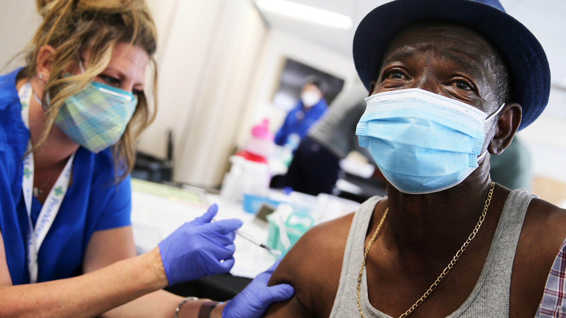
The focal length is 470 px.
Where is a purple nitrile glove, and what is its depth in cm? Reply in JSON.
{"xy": [199, 248], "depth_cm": 72.0}
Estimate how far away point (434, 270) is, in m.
0.629
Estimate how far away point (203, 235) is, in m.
0.740
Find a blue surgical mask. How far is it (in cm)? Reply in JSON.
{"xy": [423, 138], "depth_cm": 56.9}
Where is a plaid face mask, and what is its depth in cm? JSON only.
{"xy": [97, 115], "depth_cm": 81.6}
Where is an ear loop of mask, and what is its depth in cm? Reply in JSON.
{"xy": [486, 121], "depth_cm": 59.7}
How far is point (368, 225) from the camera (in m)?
0.722
